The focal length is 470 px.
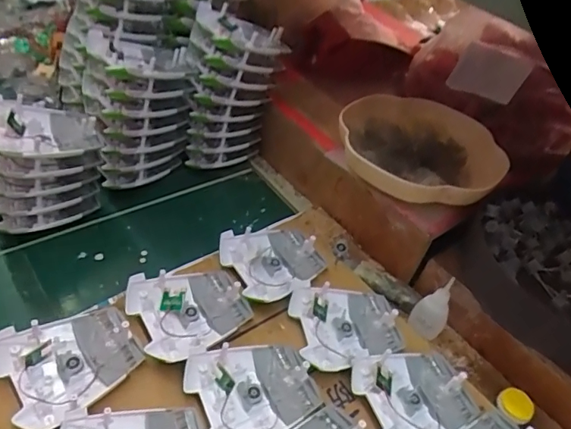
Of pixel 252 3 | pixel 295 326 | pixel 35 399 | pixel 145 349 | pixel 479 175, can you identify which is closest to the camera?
pixel 35 399

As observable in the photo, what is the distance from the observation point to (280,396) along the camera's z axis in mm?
428

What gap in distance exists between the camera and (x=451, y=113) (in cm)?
63.1

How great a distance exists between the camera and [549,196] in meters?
0.587

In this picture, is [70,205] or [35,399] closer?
[35,399]

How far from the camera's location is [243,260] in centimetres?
52.7

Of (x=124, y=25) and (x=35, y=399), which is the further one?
(x=124, y=25)

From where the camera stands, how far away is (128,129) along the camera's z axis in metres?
0.542

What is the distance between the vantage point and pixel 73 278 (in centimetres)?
50.2

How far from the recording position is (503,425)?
43.3cm

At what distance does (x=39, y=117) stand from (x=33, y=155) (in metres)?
0.068

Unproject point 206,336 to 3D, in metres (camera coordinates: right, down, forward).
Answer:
(-0.074, 0.115, 0.447)

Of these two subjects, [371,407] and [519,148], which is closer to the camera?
[371,407]

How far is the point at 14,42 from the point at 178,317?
1.790ft

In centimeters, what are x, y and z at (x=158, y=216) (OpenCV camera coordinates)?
(-15.7, 0.2, 58.7)

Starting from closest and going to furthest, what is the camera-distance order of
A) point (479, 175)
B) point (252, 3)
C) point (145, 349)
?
point (145, 349) → point (479, 175) → point (252, 3)

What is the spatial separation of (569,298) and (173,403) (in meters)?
0.397

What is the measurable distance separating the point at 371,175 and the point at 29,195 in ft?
1.176

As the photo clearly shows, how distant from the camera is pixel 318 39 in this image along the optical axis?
2.422ft

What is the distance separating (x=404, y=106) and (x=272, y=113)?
0.183m

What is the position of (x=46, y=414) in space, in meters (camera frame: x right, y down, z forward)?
(-0.190, 0.159, 0.378)

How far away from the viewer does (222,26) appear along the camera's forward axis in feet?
1.912

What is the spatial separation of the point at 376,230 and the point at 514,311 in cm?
17.1
